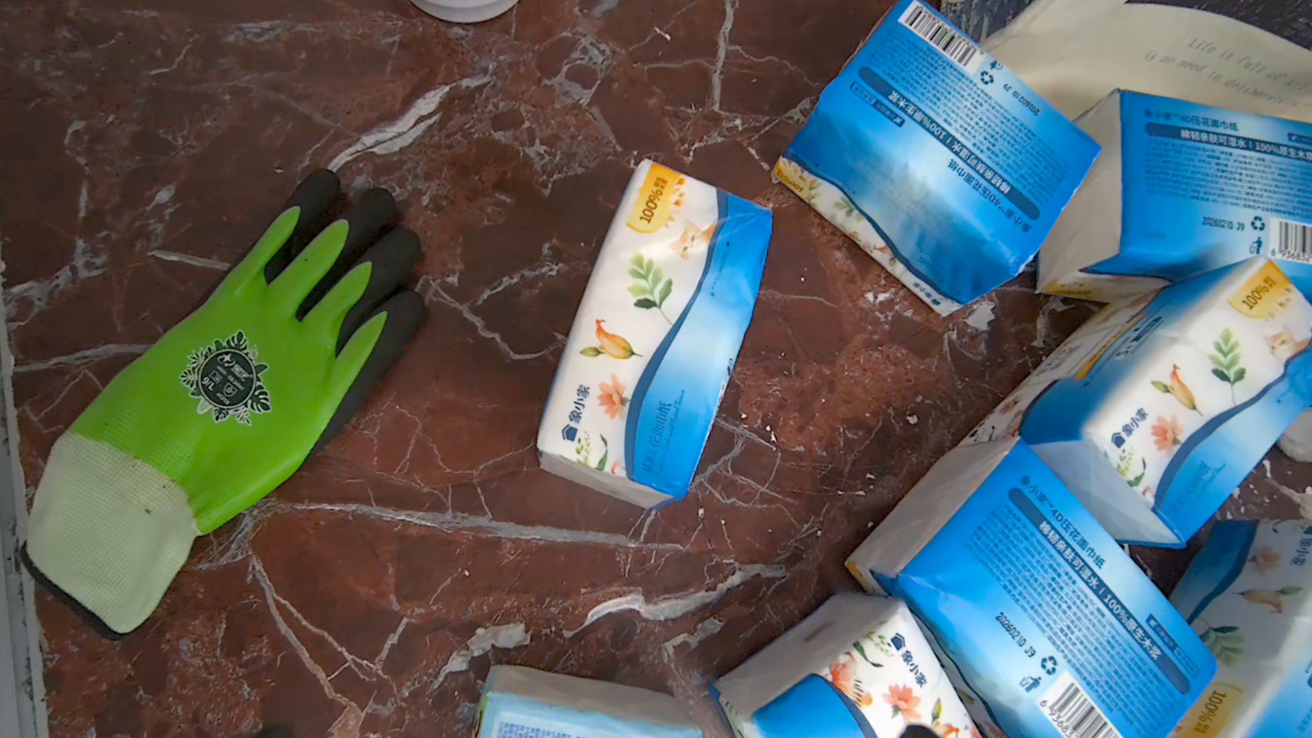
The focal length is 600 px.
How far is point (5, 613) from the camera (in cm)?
33.3
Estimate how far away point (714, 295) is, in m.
0.263
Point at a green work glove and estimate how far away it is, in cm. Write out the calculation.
Pixel: (233, 380)
Edge pixels: (164, 336), (297, 465)
Apparent size = √((297 − 164)² + (465 − 336)²) = 185 px
True size ≈ 9.2 cm
Distance = focal length × true size / apparent size = 600 × 9.2 / 185 = 29.8 cm
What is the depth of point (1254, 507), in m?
0.366
